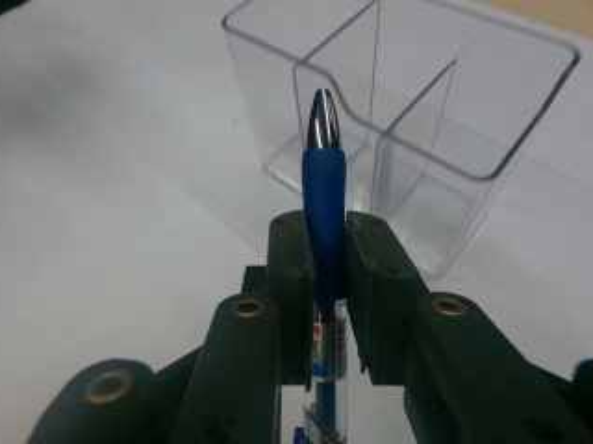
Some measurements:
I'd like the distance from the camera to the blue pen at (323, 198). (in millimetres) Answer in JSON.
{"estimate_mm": 96}
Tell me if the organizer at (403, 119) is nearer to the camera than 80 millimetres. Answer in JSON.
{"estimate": false}
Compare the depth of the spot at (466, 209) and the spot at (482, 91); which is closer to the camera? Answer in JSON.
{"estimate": "spot at (466, 209)"}
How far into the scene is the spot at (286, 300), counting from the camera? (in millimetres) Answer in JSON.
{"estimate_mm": 76}
